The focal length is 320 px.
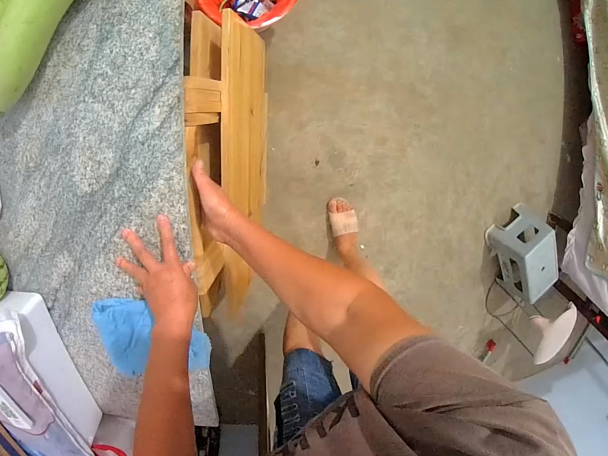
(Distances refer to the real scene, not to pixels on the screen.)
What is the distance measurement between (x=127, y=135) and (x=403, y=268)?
1.160 m

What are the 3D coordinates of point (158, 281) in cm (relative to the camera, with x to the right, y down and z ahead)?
(-19.9, 7.2, 39.7)

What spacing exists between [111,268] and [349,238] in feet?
2.594

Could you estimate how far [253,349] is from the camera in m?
1.305

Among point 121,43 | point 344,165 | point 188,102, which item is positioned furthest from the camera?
point 344,165

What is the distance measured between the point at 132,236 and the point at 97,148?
0.479ft

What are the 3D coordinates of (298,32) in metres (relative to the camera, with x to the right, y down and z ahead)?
(-0.001, -0.653, 0.910)

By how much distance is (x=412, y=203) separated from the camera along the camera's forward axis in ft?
3.848

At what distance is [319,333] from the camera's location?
0.367 metres

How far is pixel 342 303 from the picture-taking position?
0.349 meters

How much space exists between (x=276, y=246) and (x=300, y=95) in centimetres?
72.2

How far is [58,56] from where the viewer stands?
31.0cm

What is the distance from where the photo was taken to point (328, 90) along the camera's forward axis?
37.92 inches

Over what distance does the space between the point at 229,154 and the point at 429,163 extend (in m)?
0.808

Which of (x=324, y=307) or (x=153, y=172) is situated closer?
(x=324, y=307)

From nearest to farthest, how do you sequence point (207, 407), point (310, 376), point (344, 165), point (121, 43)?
1. point (121, 43)
2. point (207, 407)
3. point (310, 376)
4. point (344, 165)

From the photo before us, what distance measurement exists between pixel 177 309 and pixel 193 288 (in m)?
0.046

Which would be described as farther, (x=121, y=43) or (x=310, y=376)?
(x=310, y=376)

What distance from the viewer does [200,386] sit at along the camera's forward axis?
22.75 inches

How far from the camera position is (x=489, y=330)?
4.997 feet

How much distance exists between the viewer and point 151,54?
1.126 feet

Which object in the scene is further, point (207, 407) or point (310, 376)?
point (310, 376)

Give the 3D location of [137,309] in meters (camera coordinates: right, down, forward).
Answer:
(-0.281, 0.139, 0.471)
